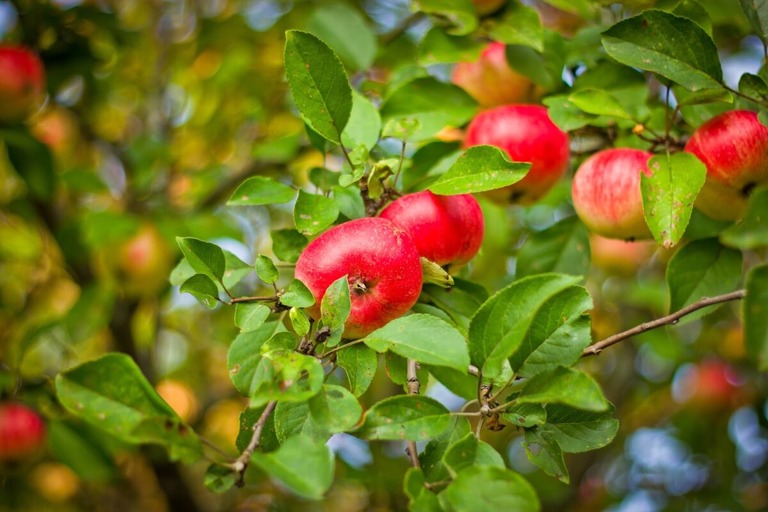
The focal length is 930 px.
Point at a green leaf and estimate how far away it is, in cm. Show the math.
Position in the image: (125, 405)
Edges: (64, 372), (202, 451)
Size in the image = √((202 − 64)² + (451 − 372)²) = 159 px
Physical size ≈ 7.8 cm
Depth = focal length × physical size / size in the image = 930 × 7.8 / 159 = 45.6 cm
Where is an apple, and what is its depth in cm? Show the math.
Position in the image: (365, 271)
Edges: (304, 249), (420, 292)
Size in the image = √((420 − 304)² + (292 − 249)²) = 124 px
Physical size ≈ 7.0 cm
Depth = focal length × physical size / size in the image = 930 × 7.0 / 124 = 52.5 cm
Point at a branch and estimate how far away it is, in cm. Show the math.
Position in the image: (661, 322)
Edges: (581, 352), (745, 291)
Size in the image = √((745 − 581)² + (352 − 291)²) = 175 px
Physical size ≈ 9.7 cm
Depth = focal length × physical size / size in the image = 930 × 9.7 / 175 = 51.5 cm
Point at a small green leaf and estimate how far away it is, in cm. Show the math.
Position in the image: (671, 194)
Edges: (660, 243), (681, 151)
Size in the image = √((681 − 660)² + (243 − 151)²) = 94 px
Physical size ≈ 5.7 cm
Depth = focal length × physical size / size in the image = 930 × 5.7 / 94 = 56.4 cm
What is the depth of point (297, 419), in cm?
51.9
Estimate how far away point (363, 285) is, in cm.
52.9
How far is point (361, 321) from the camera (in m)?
0.535
